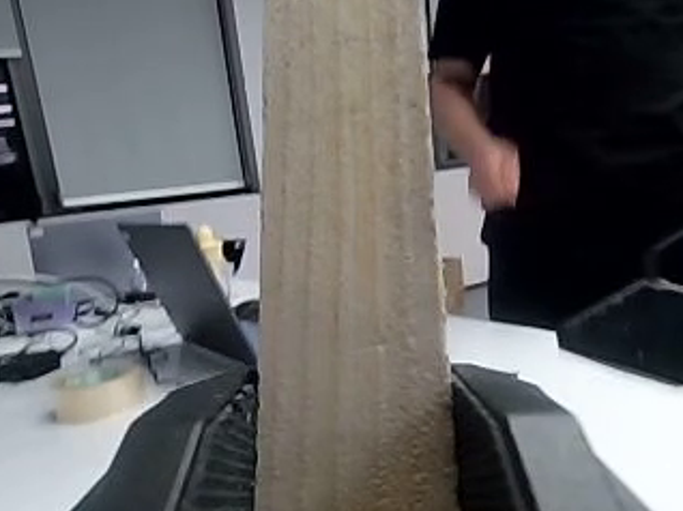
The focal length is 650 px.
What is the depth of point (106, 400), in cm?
82.0
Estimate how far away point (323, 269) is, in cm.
10.0
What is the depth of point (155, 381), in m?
0.95
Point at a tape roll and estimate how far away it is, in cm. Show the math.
Position in the image: (102, 391)
Endpoints: (56, 395), (144, 395)
Size in pixels = 144 − 56 = 88 px
Physical size ≈ 10.7 cm
Distance from the camera = focal length × physical size ÷ size in pixels = 650 × 10.7 ÷ 88 = 79.0 cm
